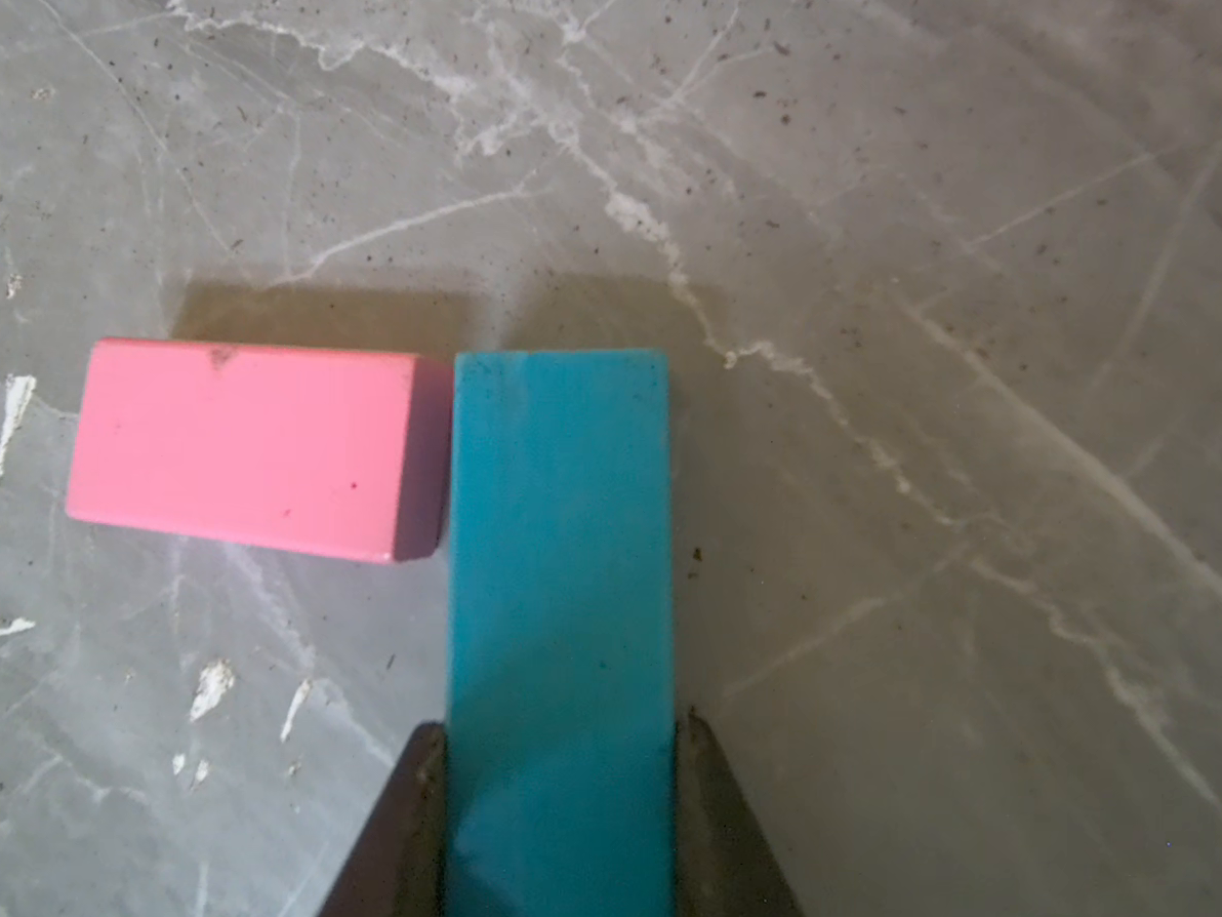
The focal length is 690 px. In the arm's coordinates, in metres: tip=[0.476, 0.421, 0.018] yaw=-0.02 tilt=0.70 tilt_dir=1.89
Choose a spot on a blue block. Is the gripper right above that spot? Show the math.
Blue block: at (561, 602)
Going straight down, the gripper lands at: (551, 763)
Offset right in the picture: about 0.005 m
Offset up in the picture: about 0.021 m
Picture right, in the arm's axes = (cos(yaw), sin(yaw)) = (cos(-0.02), sin(-0.02)) = (1.000, -0.020)
Picture up, in the arm's axes = (-sin(yaw), cos(yaw)) = (0.020, 1.000)
Move = offset right * picture right + offset up * picture up = 0.005 * (1.000, -0.020) + 0.021 * (0.020, 1.000) = (0.005, 0.021) m
New position = tip + move = (0.476, 0.421) + (0.005, 0.021) = (0.481, 0.442) m
Length of the move = sqrt(0.005^2 + 0.021^2) = 0.022 m
Lined up (within 0.02 m)? 0.022 >= 0.02, so no
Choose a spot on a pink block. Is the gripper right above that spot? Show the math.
Pink block: at (250, 449)
Going straight down, the gripper lands at: (551, 763)
Offset right in the picture: about -0.044 m
Offset up in the picture: about 0.039 m
Picture right, in the arm's axes = (cos(yaw), sin(yaw)) = (cos(-0.02), sin(-0.02)) = (1.000, -0.020)
Picture up, in the arm's axes = (-sin(yaw), cos(yaw)) = (0.020, 1.000)
Move = offset right * picture right + offset up * picture up = -0.044 * (1.000, -0.020) + 0.039 * (0.020, 1.000) = (-0.043, 0.040) m
New position = tip + move = (0.476, 0.421) + (-0.043, 0.040) = (0.433, 0.461) m
Length of the move = sqrt((-0.043)^2 + 0.040^2) = 0.059 m
Lined up (within 0.02 m)? 0.059 >= 0.02, so no
